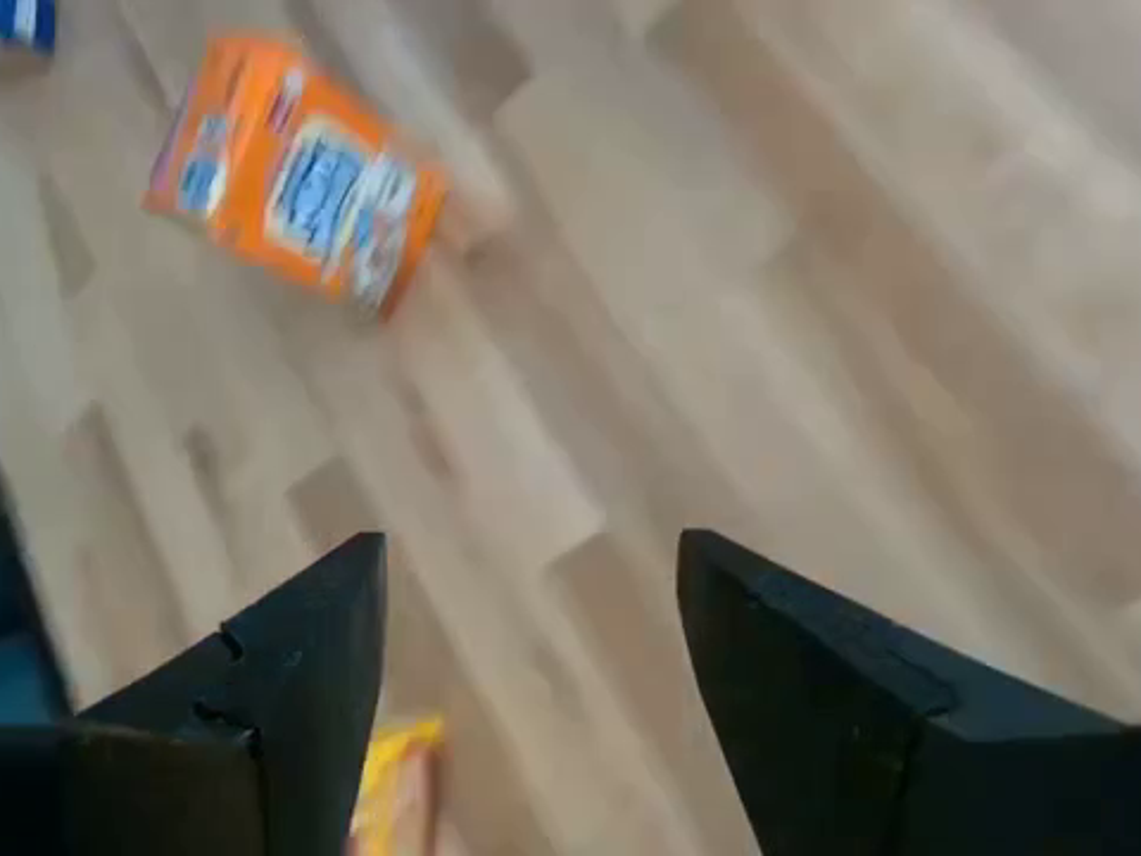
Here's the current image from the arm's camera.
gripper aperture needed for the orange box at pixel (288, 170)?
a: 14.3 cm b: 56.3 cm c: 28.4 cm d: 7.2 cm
d

